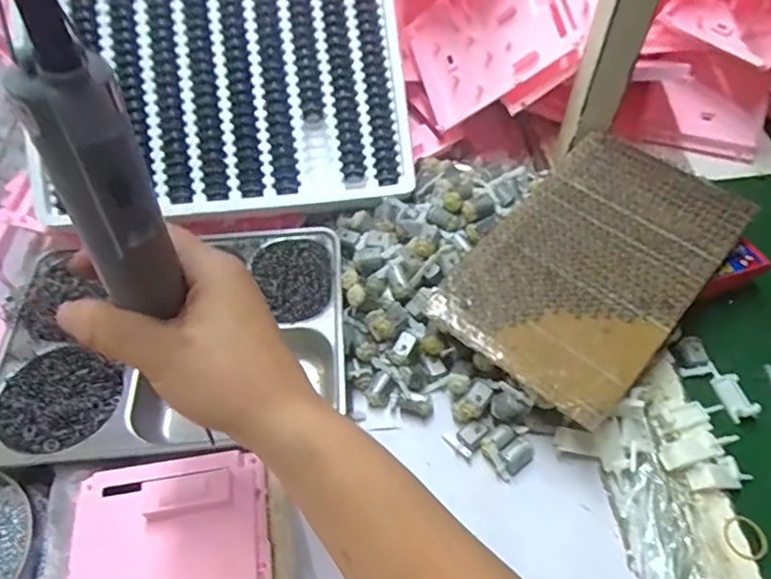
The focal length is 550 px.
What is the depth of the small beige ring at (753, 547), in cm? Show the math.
Endpoints: (746, 516), (746, 561)
Physical size ≈ 3.2 cm
Size in pixels = 561 − 516 = 45 px
Depth = focal length × physical size / size in pixels = 550 × 3.2 / 45 = 39.1 cm
